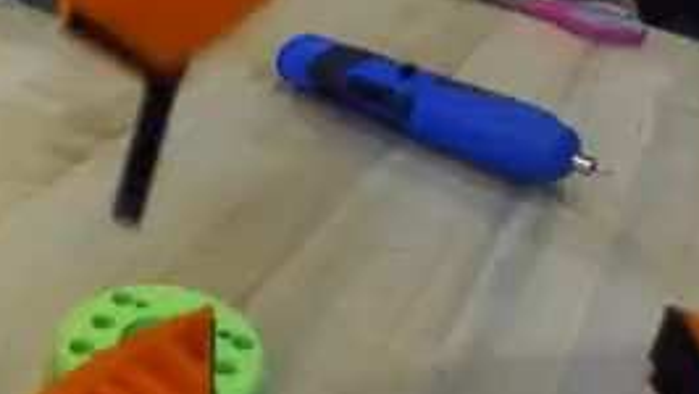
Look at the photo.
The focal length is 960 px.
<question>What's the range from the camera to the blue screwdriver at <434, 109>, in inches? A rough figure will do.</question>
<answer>Estimated at 24in.</answer>
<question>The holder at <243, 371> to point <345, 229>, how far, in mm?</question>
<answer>Estimated: 165mm.</answer>
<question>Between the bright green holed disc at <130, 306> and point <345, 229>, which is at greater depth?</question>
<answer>Looks like point <345, 229>.</answer>
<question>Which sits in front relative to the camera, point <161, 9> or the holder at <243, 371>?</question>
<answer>point <161, 9></answer>
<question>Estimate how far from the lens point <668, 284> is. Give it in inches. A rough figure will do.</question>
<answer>Looks like 22in.</answer>
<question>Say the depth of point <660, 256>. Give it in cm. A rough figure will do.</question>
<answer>The camera is 59cm from point <660, 256>.</answer>
